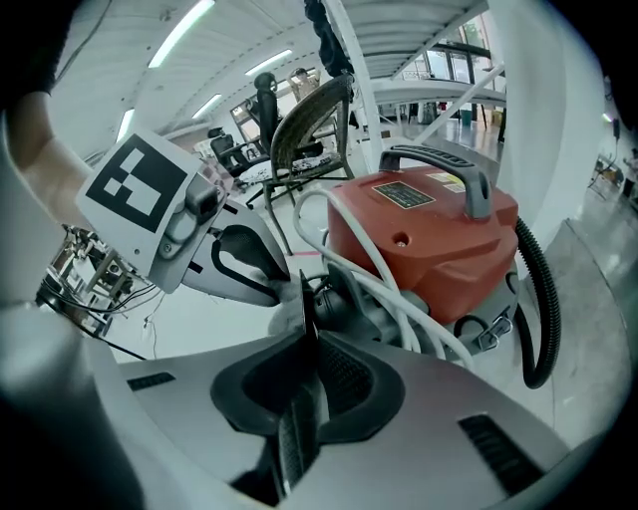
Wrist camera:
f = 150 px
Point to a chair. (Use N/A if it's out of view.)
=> (x=308, y=125)
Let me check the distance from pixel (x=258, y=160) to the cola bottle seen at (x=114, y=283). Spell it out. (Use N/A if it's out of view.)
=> N/A
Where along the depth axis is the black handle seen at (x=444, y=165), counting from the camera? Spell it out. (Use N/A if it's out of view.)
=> Nine centimetres.
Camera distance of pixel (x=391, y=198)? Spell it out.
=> Fourteen centimetres.
